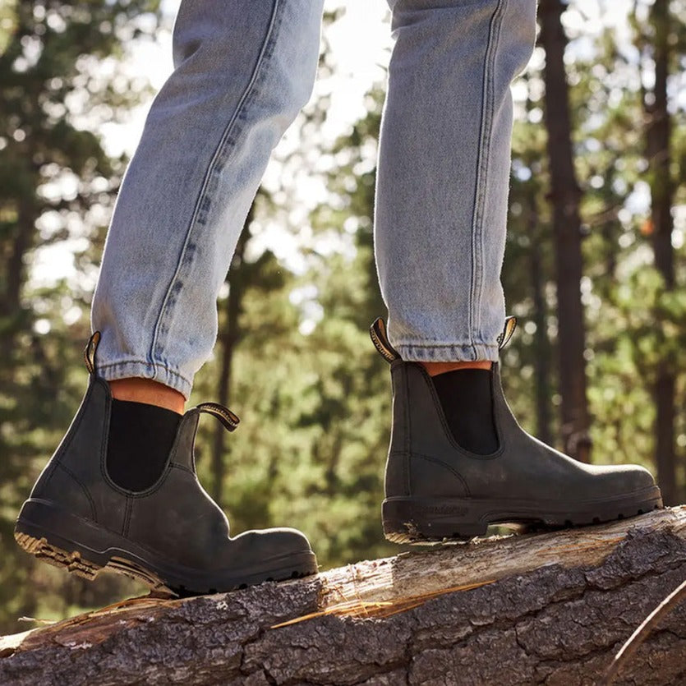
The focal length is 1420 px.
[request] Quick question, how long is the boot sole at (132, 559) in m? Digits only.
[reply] 0.29
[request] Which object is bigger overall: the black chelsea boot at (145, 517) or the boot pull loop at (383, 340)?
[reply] black chelsea boot
